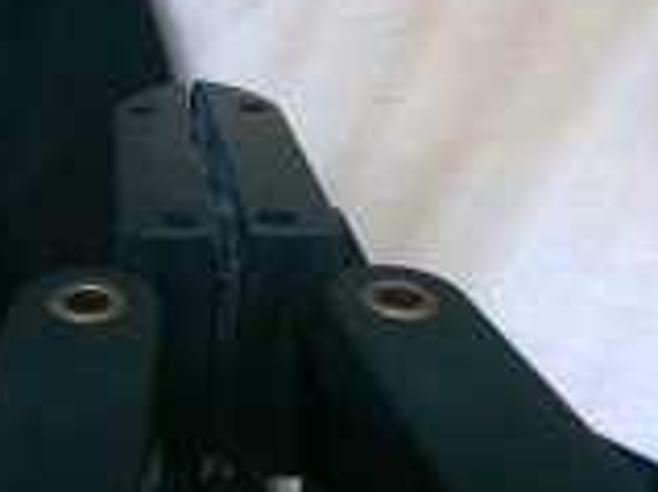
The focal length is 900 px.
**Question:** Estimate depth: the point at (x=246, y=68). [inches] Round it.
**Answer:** Estimated at 6 in.

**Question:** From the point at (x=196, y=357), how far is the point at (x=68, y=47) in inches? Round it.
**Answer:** 2 in or so.

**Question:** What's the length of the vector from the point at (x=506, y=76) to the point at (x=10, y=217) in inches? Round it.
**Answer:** It's about 3 in.

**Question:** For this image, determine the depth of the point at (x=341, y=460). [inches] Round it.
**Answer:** Estimated at 3 in.

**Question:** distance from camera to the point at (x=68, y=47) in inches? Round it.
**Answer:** Approximately 4 in.

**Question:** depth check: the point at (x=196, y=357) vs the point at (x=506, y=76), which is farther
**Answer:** It's the point at (x=506, y=76).

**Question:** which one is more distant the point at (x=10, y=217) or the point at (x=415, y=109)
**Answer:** The point at (x=415, y=109) is farther.

